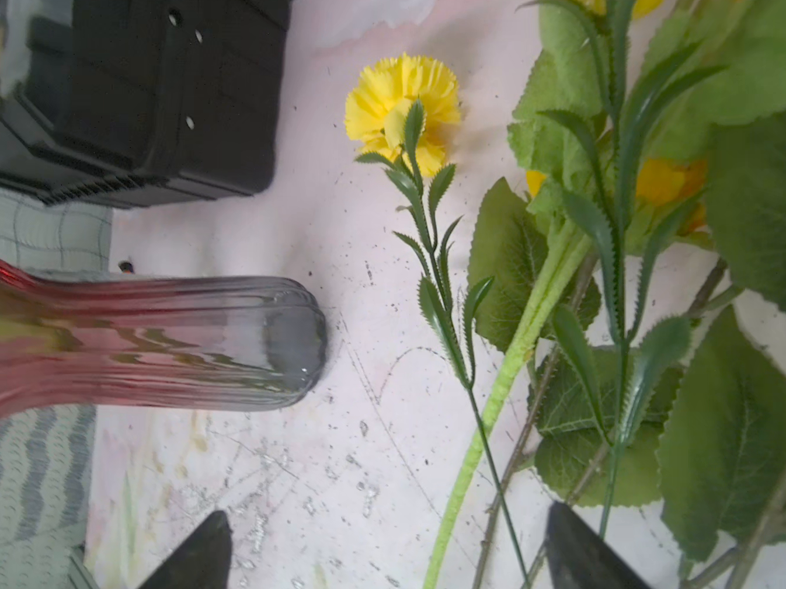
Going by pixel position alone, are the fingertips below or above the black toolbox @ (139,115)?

below

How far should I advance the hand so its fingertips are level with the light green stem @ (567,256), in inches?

3.2 inches

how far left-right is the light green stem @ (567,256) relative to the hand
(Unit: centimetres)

6.9 centimetres to the right

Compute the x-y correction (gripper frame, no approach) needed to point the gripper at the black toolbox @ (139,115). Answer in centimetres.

18.2 centimetres to the left and 7.6 centimetres up

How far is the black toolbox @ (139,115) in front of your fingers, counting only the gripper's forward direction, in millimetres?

249 millimetres

